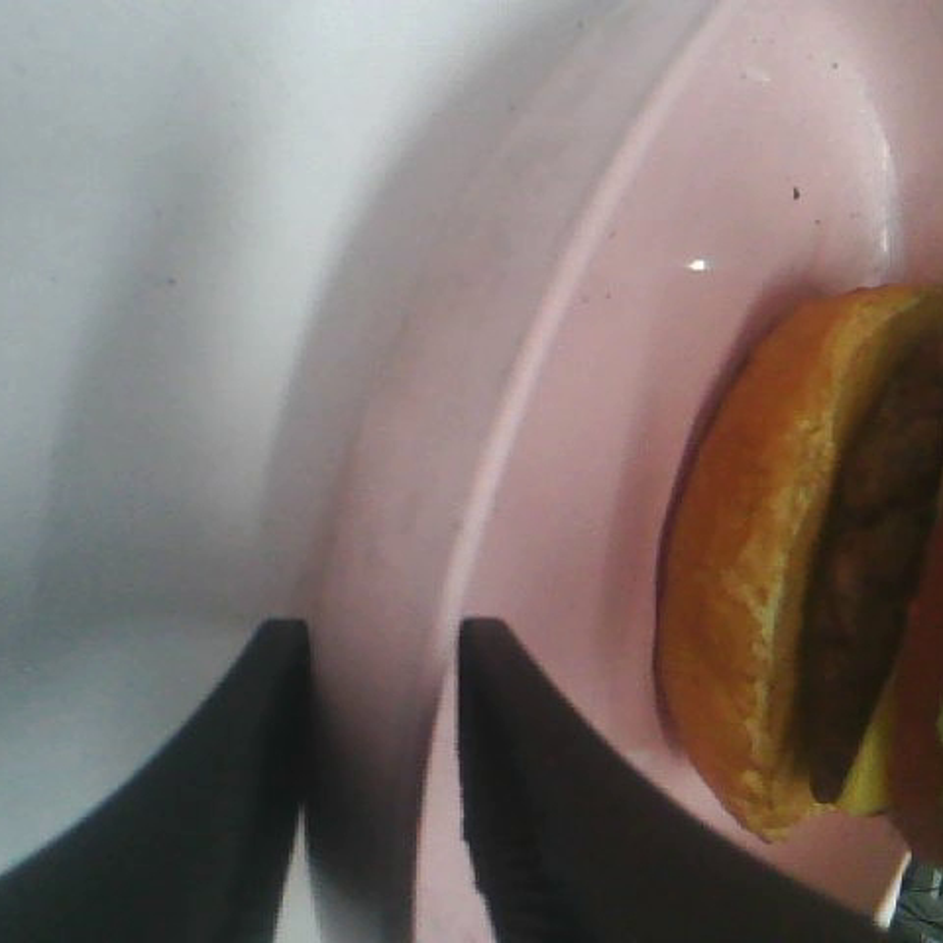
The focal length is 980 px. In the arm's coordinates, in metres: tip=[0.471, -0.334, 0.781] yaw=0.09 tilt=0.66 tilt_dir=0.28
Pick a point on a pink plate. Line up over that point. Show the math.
Pink plate: at (582, 393)
Spot straight below the gripper: (269, 615)
Offset right in the image: about 0.043 m
Offset up in the image: about 0.030 m
Image right, in the arm's axes = (cos(yaw), sin(yaw)) = (cos(0.09), sin(0.09)) = (0.996, 0.090)
Image up, in the arm's axes = (-sin(yaw), cos(yaw)) = (-0.090, 0.996)
Move = offset right * image right + offset up * image up = 0.043 * (0.996, 0.090) + 0.030 * (-0.090, 0.996) = (0.040, 0.034) m
Goal = tip + move = (0.471, -0.334) + (0.040, 0.034) = (0.511, -0.300) m
Length of the move = sqrt(0.040^2 + 0.034^2) = 0.052 m
Lined up to begin with (within 0.02 m)? 0.052 >= 0.02, so no
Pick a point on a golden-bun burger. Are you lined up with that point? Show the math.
Golden-bun burger: at (857, 570)
Spot straight below the gripper: (269, 615)
Offset right in the image: about 0.069 m
Offset up in the image: about 0.007 m
Image right, in the arm's axes = (cos(yaw), sin(yaw)) = (cos(0.09), sin(0.09)) = (0.996, 0.090)
Image up, in the arm's axes = (-sin(yaw), cos(yaw)) = (-0.090, 0.996)
Move = offset right * image right + offset up * image up = 0.069 * (0.996, 0.090) + 0.007 * (-0.090, 0.996) = (0.068, 0.013) m
Goal = tip + move = (0.471, -0.334) + (0.068, 0.013) = (0.539, -0.321) m
Length of the move = sqrt(0.068^2 + 0.013^2) = 0.069 m
Lined up (within 0.02 m)? 0.069 >= 0.02, so no
